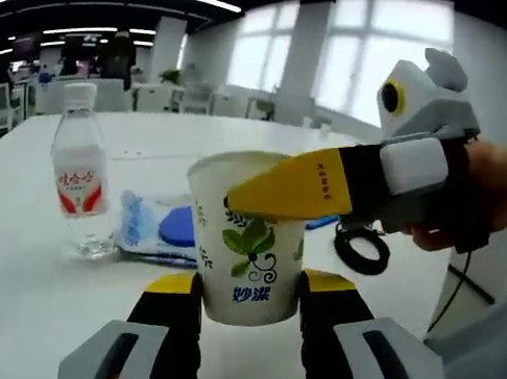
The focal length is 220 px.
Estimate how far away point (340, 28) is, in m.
2.18
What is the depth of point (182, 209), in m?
0.30
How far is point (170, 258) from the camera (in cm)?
22.0
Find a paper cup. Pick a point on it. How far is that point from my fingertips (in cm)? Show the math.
Where the fingertips would meet: pixel (239, 265), depth ≈ 12.4 cm
Paper cup: pixel (249, 256), depth ≈ 9.0 cm
Ahead = object depth − fingertip depth = 9.0 − 12.4 = -3.4 cm
Right of the fingertips ≈ 0.5 cm
Down from the fingertips ≈ -1.8 cm
Straight-line distance = √(ahead² + right² + down²) = √((-3.4)² + 0.5² + (-1.8)²) = 3.9 cm
